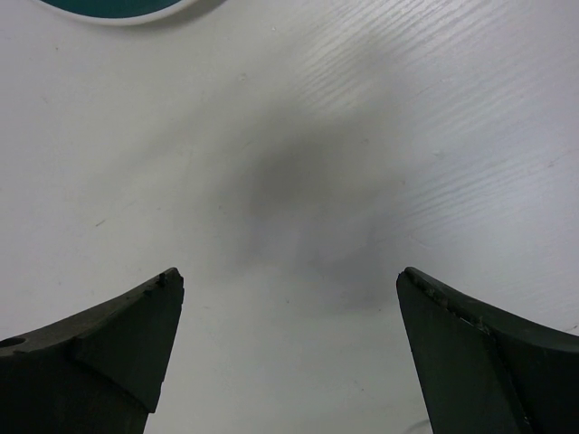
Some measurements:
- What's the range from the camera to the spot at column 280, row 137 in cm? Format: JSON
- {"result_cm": 20.4}
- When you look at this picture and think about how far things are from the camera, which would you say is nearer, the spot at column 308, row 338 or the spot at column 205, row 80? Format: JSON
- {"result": "spot at column 205, row 80"}
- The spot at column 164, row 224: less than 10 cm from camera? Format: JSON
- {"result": false}
